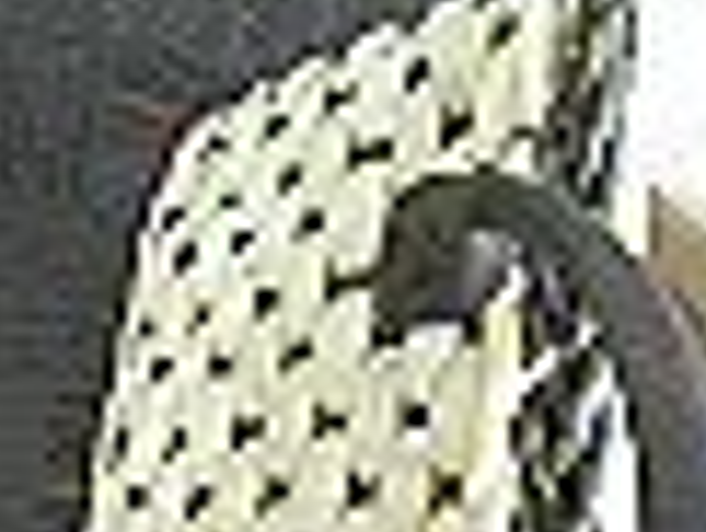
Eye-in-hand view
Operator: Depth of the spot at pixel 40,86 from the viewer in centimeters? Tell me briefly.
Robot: Close to 85.1 cm.
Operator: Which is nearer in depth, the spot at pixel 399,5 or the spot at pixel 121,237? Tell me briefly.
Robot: Looks like the spot at pixel 121,237.
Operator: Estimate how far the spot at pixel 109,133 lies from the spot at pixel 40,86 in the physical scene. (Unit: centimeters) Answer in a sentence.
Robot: That's roughly 6.4 cm.
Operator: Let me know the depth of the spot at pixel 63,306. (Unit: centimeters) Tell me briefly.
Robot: About 83.8 cm from the camera.
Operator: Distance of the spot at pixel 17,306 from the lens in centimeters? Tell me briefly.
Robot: Roughly 81.7 cm.
